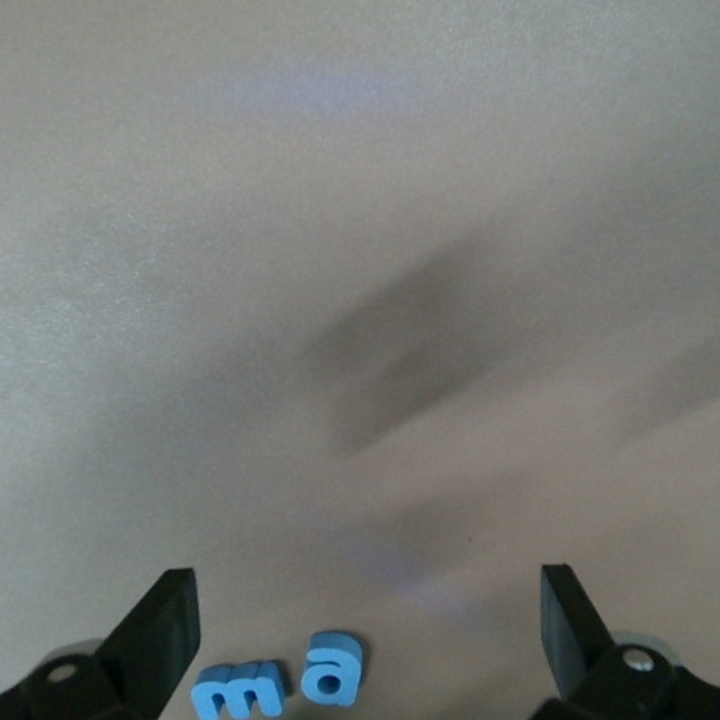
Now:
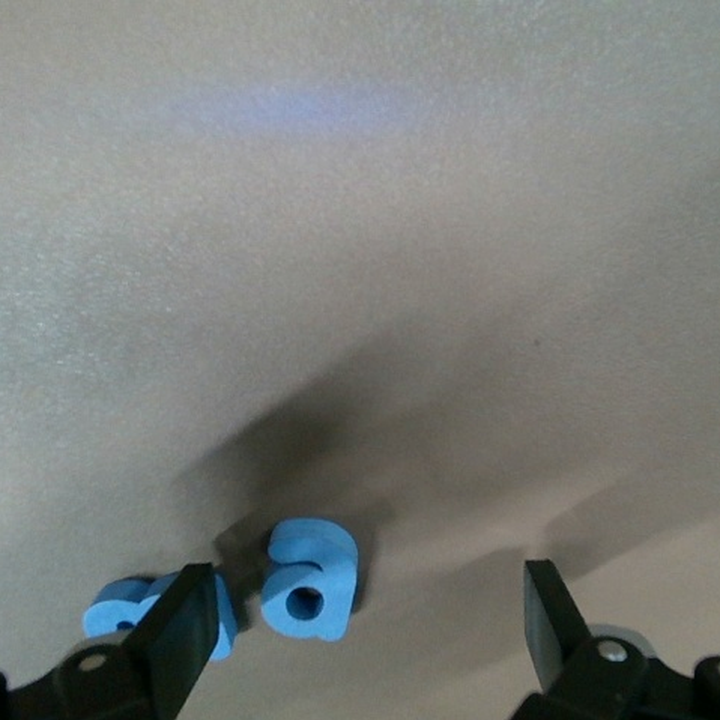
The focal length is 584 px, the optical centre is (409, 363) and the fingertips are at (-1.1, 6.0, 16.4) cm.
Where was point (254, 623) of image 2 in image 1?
[296, 692]
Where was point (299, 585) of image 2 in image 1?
[326, 674]
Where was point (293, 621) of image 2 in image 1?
[321, 694]
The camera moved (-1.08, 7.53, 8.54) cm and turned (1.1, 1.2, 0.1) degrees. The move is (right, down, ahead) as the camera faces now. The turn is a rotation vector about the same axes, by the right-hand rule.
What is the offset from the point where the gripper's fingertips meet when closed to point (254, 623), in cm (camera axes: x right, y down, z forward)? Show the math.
Match in image 1: (296, 692)
Lens distortion: small
Corrected for the turn = (296, 692) rotated by (-1.1, -1.2, -0.1) degrees = (283, 709)
Disparity in y = 709 − 623 = 86 px
Pixels from centre = 709 − 363 = 346 px
Depth = (focal length × move down − pixels from centre × move ahead) / disparity = (584 × 7.53 − 346 × 8.54) / 86 = (4397.52 − 2954.84) / 86 = 1442.68 / 86 = 16.8 cm
Right of the camera = (x − centre x) × depth / focal length = (254 − 409) × 16.8 / 584 = -4.5 cm
Down from the camera = (y − centre y) × depth / focal length = (623 − 363) × 16.8 / 584 = 7.5 cm
Offset = (right, down, depth) − fingertips = (-4.5, 7.5, 16.8) − (-1.1, 6.0, 16.4) = (-3.4, 1.5, 0.4) cm
Would closing now pinch that exact spot? maybe
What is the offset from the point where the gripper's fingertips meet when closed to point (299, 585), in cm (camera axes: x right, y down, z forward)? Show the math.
Match in image 1: (326, 674)
Lens distortion: small
Corrected for the turn = (326, 674) rotated by (-1.1, -1.2, -0.1) degrees = (313, 690)
Disparity in y = 690 − 585 = 105 px
Pixels from centre = 690 − 363 = 327 px
Depth = (focal length × move down − pixels from centre × move ahead) / disparity = (584 × 7.53 − 327 × 8.54) / 105 = (4397.52 − 2792.58) / 105 = 1604.94 / 105 = 15.3 cm
Right of the camera = (x − centre x) × depth / focal length = (299 − 409) × 15.3 / 584 = -2.9 cm
Down from the camera = (y − centre y) × depth / focal length = (585 − 363) × 15.3 / 584 = 5.8 cm
Offset = (right, down, depth) − fingertips = (-2.9, 5.8, 15.3) − (-1.1, 6.0, 16.4) = (-1.8, -0.2, -1.1) cm
Would closing now pinch that exact spot? yes
